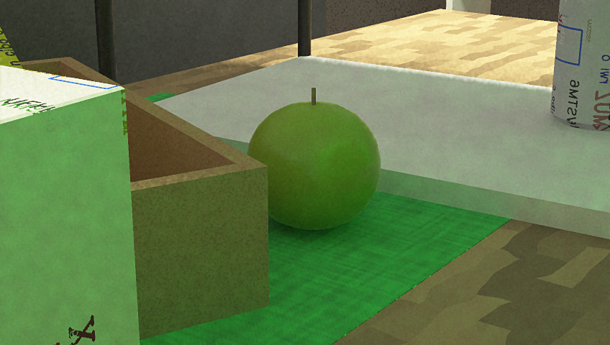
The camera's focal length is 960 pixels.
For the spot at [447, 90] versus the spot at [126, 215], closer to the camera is the spot at [126, 215].
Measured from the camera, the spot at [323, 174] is 54 centimeters away.
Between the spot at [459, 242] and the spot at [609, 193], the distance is 11 centimeters.
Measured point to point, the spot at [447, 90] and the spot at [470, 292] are 38 centimeters apart.
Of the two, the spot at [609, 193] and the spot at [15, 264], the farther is the spot at [609, 193].
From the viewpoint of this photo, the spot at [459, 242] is 57 centimeters away.
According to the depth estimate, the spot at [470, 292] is 51 centimeters from the camera.
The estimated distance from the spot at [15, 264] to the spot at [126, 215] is 4 centimeters.
